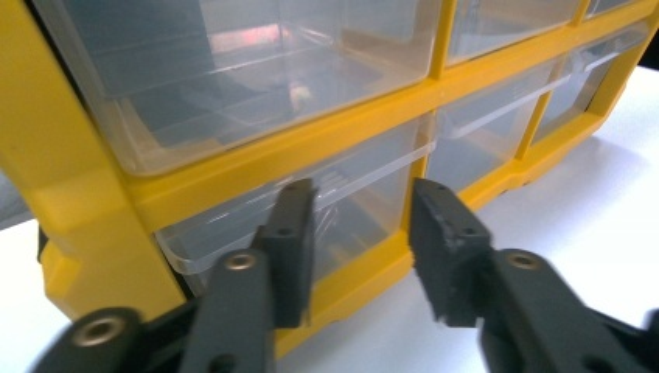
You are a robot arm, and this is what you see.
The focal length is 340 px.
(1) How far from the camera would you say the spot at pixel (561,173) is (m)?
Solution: Roughly 0.279 metres from the viewpoint.
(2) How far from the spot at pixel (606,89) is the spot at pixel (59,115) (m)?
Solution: Roughly 0.379 metres.
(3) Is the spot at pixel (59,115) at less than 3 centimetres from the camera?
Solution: No.
